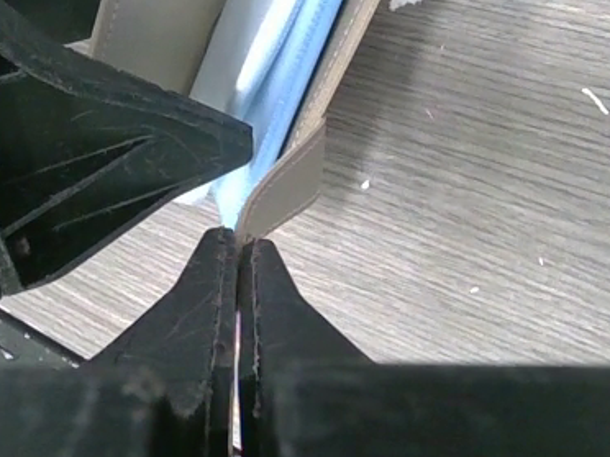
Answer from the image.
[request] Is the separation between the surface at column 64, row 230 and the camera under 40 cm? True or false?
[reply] True
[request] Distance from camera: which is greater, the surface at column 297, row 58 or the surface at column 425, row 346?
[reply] The surface at column 425, row 346, I'd say.
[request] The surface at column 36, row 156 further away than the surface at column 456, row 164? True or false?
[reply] False
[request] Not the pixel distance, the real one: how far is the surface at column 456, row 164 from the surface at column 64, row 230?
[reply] It's about 12.3 cm.
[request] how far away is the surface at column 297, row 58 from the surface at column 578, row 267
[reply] roughly 10.8 cm
